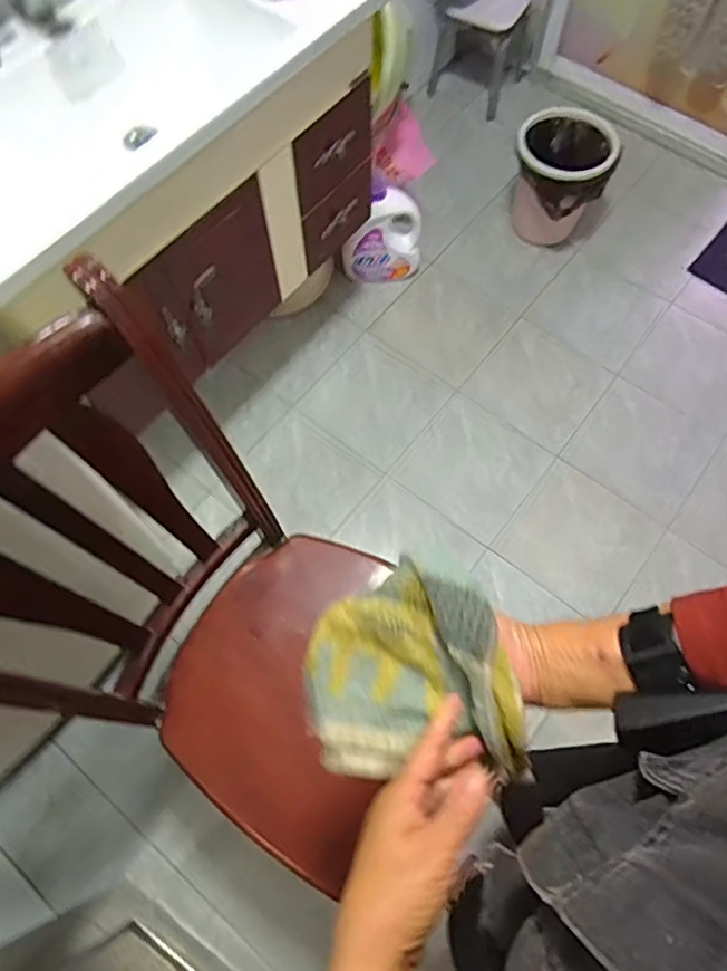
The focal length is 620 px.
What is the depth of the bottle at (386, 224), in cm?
157.5
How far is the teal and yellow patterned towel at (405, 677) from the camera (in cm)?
45.4
